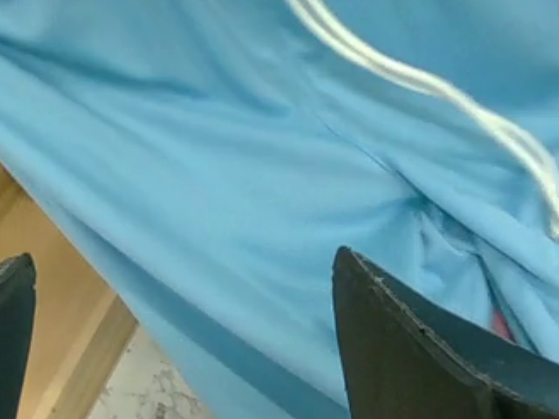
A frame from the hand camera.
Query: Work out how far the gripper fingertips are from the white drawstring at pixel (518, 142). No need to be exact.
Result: 29 cm
